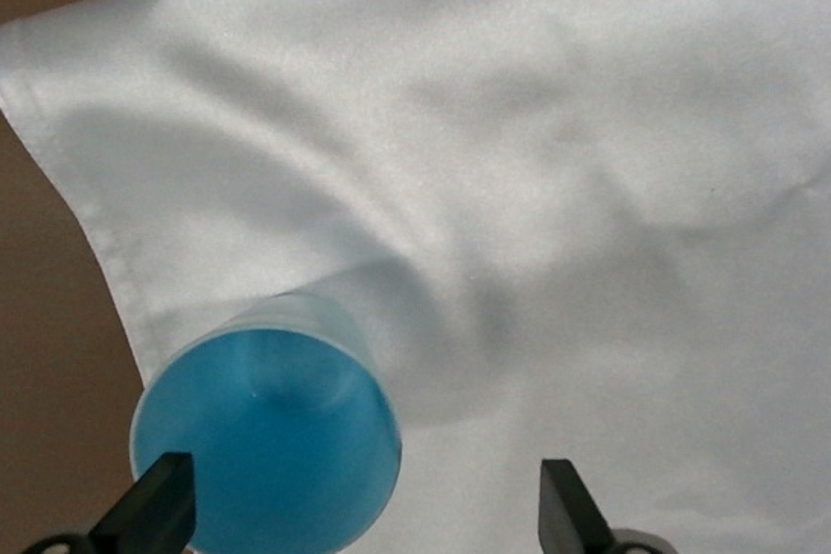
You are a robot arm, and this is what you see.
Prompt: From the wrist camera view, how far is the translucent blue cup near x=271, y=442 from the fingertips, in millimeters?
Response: Approximately 77 mm.

